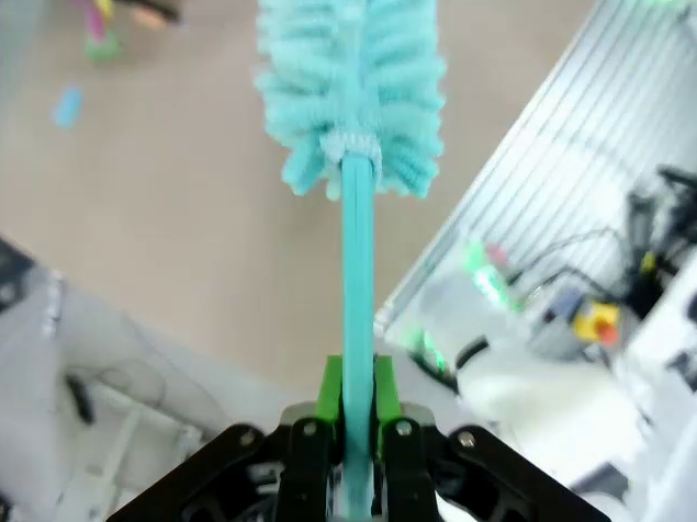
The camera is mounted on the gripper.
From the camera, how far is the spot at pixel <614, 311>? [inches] About 25.8 inches from the camera.
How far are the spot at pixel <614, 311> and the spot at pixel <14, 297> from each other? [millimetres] Close to 2221 millimetres.
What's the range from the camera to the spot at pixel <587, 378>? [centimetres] The spot at pixel <587, 378> sits about 35.6 centimetres away.
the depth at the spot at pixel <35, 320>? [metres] 1.508 metres, roughly.
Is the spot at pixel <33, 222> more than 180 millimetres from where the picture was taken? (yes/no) yes
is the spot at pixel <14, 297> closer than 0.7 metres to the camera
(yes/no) no
